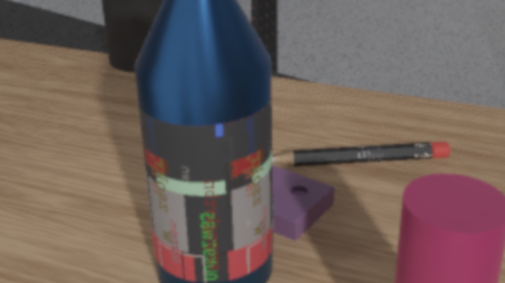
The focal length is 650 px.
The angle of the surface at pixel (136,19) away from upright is 0°.
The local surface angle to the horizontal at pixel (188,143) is 90°.
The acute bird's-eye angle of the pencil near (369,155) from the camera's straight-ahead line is 86°.
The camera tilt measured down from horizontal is 29°.
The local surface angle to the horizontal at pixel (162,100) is 90°.
